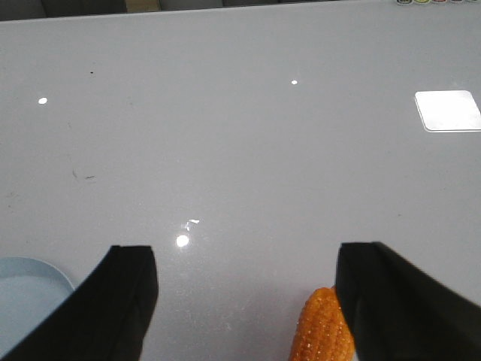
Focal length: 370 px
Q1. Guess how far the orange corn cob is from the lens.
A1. 0.273 m

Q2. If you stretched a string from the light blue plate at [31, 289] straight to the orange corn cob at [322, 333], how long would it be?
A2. 0.277 m

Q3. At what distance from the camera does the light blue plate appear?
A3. 0.362 m

